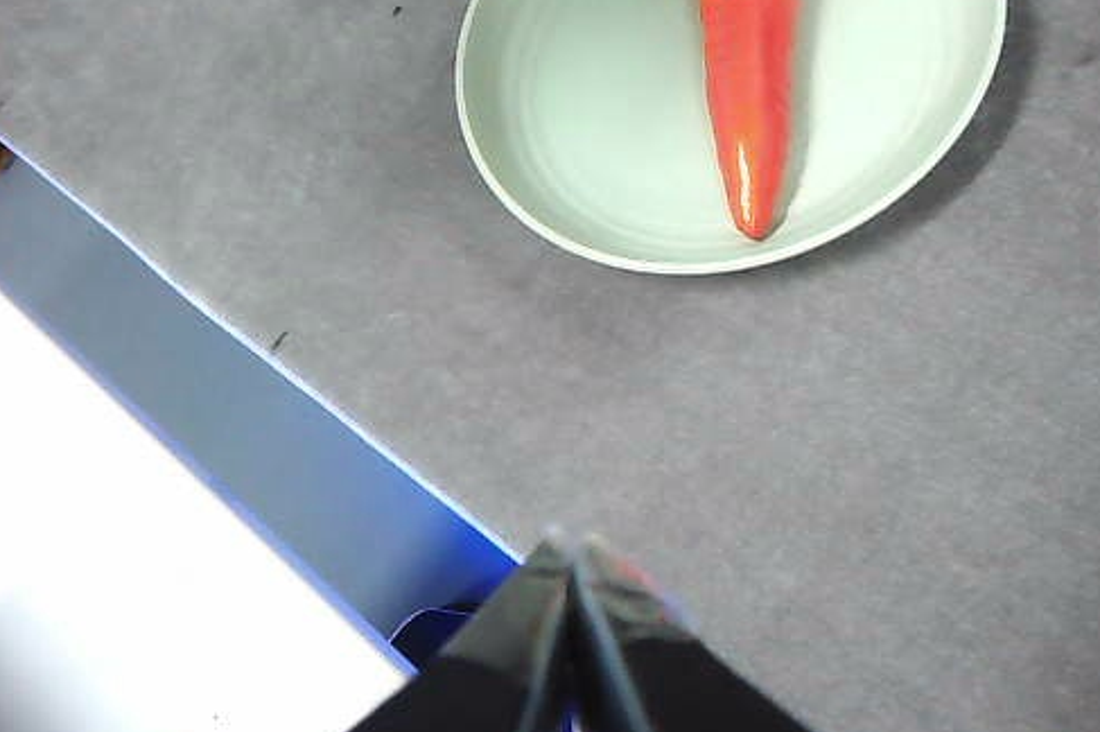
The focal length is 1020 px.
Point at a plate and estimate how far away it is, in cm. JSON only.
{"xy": [579, 57], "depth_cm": 41.0}
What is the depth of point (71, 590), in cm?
40.4
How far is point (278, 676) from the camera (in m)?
0.377
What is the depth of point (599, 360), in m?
0.363
